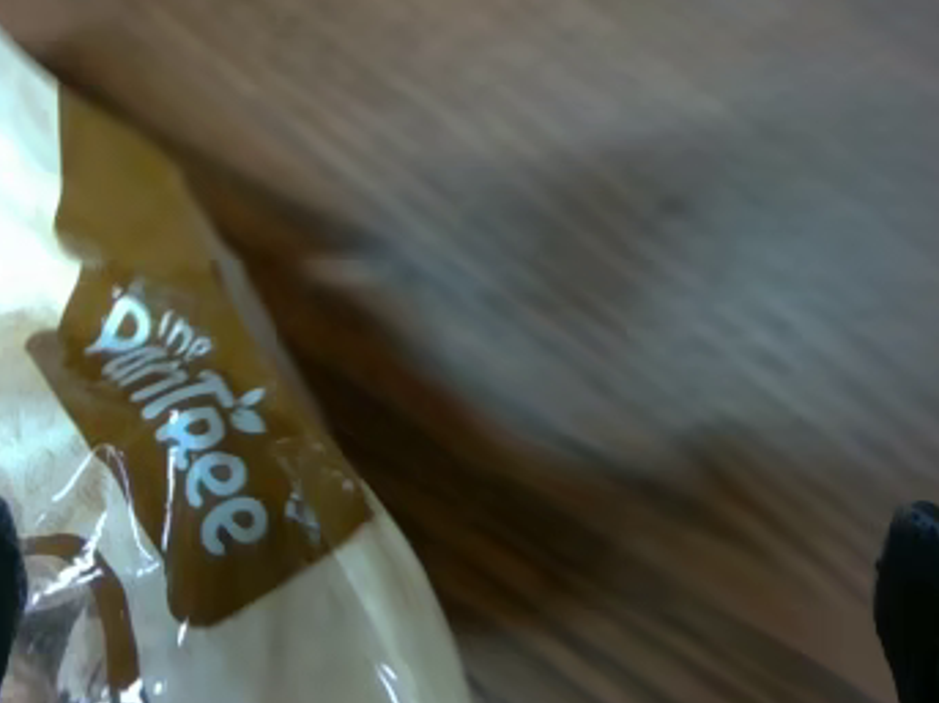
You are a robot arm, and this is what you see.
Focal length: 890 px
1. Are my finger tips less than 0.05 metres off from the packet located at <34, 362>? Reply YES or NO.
NO
